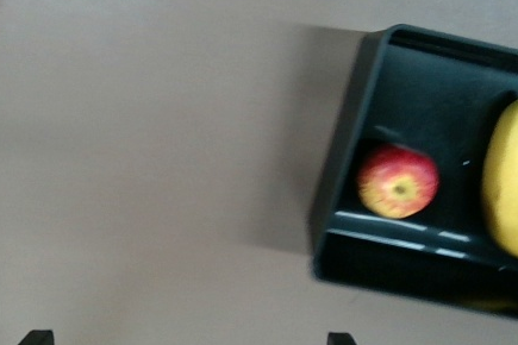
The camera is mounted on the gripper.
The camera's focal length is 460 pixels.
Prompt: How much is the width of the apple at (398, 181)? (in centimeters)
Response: Probably around 7.6 cm.

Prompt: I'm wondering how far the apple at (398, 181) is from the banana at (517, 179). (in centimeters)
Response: 12.9 cm

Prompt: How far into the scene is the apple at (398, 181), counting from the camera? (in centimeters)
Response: Maybe 44.5 cm.

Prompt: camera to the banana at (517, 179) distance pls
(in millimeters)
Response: Depth: 462 mm.

